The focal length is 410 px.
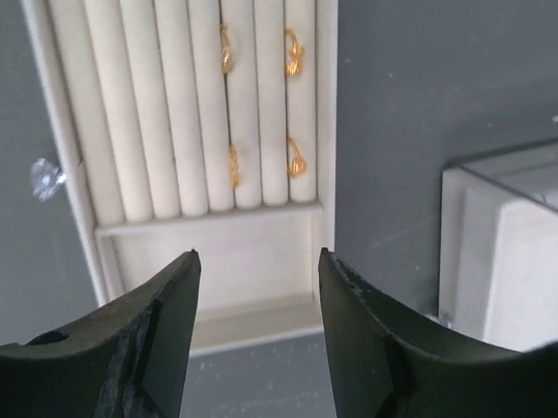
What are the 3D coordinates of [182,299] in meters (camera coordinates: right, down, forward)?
(-0.027, 0.026, 0.115)

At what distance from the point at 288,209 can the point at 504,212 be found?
11.1 cm

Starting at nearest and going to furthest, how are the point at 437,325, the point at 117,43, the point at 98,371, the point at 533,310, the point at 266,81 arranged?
the point at 98,371, the point at 437,325, the point at 117,43, the point at 266,81, the point at 533,310

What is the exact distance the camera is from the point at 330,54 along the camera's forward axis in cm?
19.4

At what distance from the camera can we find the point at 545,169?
0.767 feet

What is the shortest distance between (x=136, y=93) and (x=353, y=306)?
0.151 meters

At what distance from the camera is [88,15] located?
0.175 metres

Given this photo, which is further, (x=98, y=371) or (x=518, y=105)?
(x=518, y=105)

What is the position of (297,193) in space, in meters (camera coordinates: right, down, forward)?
(0.010, -0.009, 0.231)

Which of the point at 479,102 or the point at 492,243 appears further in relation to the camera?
the point at 479,102

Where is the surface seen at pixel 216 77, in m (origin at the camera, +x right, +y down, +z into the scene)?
(-0.031, -0.065, 0.198)

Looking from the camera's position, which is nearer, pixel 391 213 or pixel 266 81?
pixel 266 81

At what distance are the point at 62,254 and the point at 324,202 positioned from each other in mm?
152

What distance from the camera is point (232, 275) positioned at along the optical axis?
25.6cm

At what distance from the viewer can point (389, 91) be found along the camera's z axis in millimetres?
238

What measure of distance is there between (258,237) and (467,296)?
5.24 inches

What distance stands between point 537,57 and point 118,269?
286 mm

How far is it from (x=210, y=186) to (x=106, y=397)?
0.535ft

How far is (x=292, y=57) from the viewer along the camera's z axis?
193 mm

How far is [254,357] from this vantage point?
0.291m

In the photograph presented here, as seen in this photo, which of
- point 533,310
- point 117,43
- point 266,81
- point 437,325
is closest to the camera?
point 437,325

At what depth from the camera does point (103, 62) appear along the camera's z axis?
183mm

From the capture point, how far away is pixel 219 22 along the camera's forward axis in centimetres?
19.0
